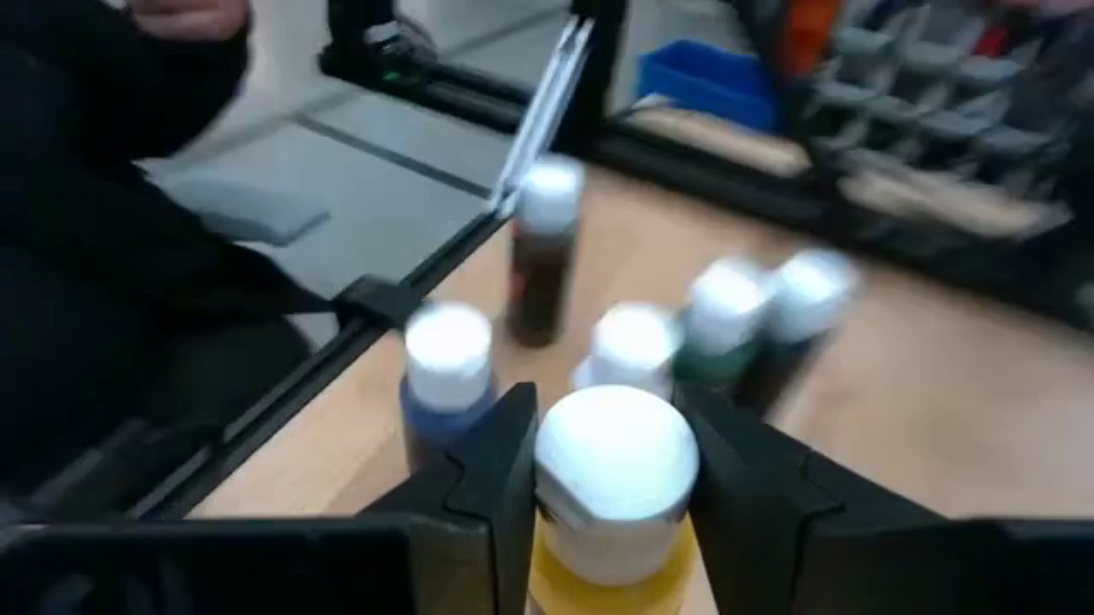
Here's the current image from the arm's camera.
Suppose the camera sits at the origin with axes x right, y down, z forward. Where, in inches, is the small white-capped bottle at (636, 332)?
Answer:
(1.1, 0.3, 7.1)
